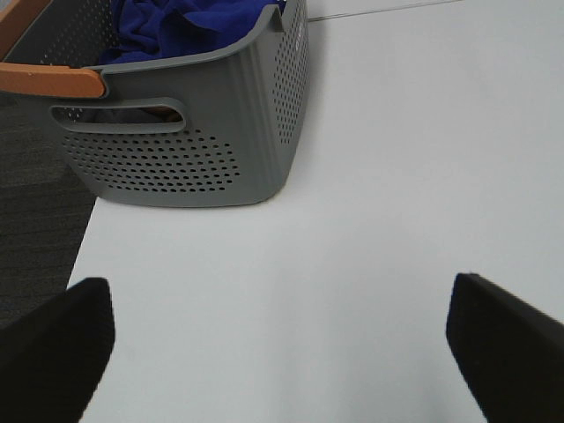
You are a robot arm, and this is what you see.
Along the gripper's own axes, the orange handle at pixel (53, 79) is offset from the fingertips by 16.9 centimetres left, 3.4 centimetres up and 24.3 centimetres forward.
The off-center distance of the grey perforated basket at pixel (212, 132) from the gripper centerline is 5.5 centimetres left.
The grey perforated basket at pixel (212, 132) lies ahead of the gripper tips, along the gripper axis, by 27.3 centimetres.
